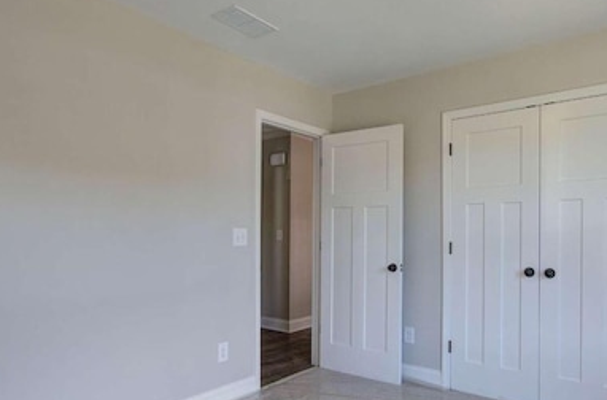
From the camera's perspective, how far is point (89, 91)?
235cm

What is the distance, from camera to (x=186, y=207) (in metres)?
2.76

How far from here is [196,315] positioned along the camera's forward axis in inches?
109

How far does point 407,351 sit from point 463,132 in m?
1.77

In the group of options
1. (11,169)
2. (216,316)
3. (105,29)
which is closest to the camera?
(11,169)

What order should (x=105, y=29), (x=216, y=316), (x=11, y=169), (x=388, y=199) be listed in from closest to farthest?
(x=11, y=169) → (x=105, y=29) → (x=216, y=316) → (x=388, y=199)

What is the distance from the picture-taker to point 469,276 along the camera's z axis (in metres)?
3.07

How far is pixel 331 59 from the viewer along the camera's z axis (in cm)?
321

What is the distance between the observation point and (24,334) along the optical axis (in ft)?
6.61

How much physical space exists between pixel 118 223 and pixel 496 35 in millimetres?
2561

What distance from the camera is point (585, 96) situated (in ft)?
8.80

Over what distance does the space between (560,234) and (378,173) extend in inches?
54.2

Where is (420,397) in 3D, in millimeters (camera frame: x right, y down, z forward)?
(842, 1428, 2937)

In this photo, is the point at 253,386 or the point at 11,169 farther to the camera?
the point at 253,386

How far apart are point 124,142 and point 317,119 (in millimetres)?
1787

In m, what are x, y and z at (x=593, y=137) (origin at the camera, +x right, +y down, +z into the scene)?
(1.81, -0.38, 2.64)

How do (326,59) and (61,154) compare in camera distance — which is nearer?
(61,154)

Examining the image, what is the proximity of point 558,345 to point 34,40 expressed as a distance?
11.3 ft

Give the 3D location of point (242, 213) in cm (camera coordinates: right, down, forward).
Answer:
(-44, 11, 313)

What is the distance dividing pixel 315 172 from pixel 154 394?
2226mm

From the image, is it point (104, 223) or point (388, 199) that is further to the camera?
point (388, 199)

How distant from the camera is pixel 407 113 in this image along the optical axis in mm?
3513

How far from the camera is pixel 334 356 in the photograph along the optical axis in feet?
11.8
